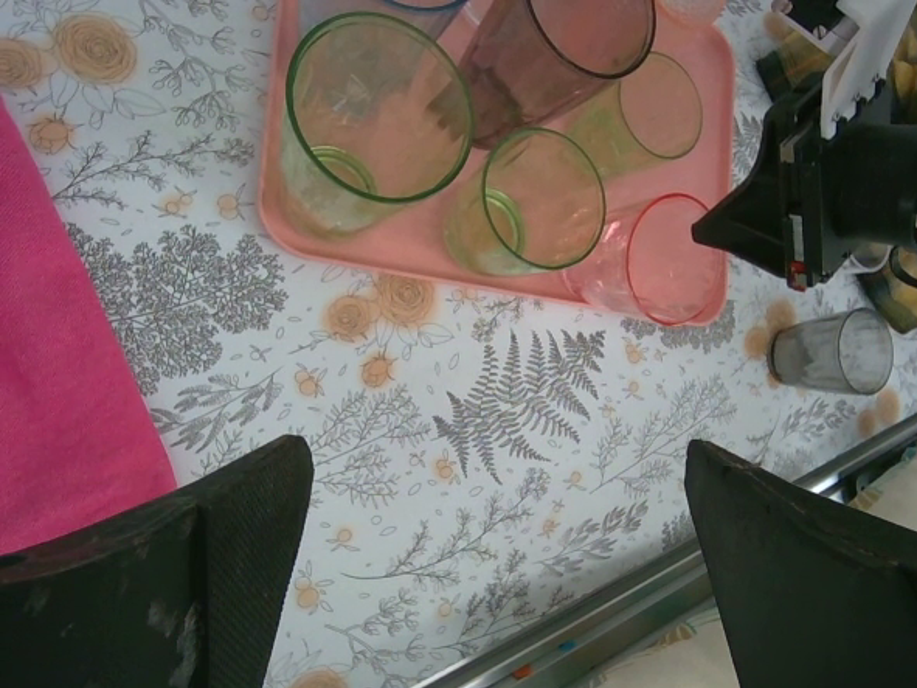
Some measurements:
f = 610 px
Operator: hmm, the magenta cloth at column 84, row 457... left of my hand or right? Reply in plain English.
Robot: Relative to the gripper, the magenta cloth is on the left.
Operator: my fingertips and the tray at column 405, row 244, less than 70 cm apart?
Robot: yes
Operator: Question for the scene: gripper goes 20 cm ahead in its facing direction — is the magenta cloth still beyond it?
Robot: no
